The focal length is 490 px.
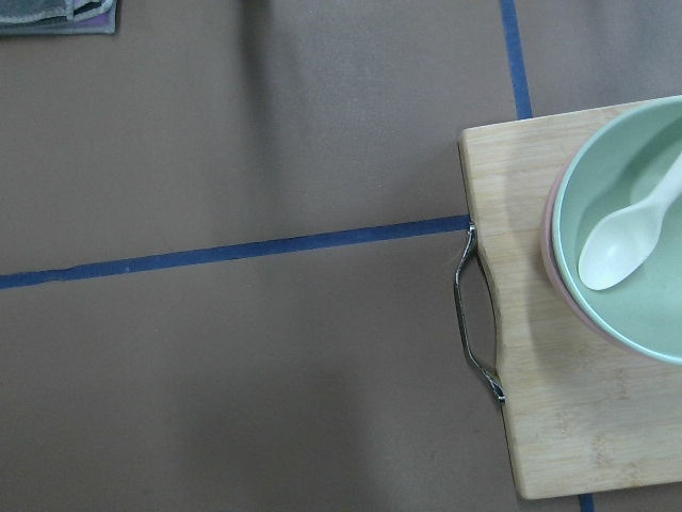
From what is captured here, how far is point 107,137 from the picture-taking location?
359 mm

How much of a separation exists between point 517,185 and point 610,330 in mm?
117

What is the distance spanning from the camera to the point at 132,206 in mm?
353

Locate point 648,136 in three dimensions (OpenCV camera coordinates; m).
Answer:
(0.171, -0.066, 0.274)

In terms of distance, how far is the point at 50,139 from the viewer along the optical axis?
36.2 centimetres

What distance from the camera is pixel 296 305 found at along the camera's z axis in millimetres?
340

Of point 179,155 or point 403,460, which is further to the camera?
point 179,155

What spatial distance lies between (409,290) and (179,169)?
18.5cm

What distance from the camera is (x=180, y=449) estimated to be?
336mm

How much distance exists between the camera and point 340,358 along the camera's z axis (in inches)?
13.17

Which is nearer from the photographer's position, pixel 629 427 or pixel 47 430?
pixel 629 427

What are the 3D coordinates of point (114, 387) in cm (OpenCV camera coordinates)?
(-15.8, 9.3, 34.3)

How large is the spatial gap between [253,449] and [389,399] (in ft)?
0.32

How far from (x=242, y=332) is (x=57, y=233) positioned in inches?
6.06

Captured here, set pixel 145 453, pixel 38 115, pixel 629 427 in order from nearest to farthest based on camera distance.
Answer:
pixel 629 427 < pixel 145 453 < pixel 38 115

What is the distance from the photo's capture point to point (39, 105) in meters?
0.36

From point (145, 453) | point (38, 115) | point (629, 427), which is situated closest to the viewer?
point (629, 427)

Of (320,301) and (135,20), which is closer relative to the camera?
(320,301)

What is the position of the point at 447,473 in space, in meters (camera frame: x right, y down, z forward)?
(0.069, 0.143, 0.323)

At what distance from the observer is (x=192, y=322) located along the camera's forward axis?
1.126ft

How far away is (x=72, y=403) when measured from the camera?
1.127 feet

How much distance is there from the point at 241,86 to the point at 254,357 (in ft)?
0.63

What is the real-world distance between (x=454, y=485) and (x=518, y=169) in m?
0.21
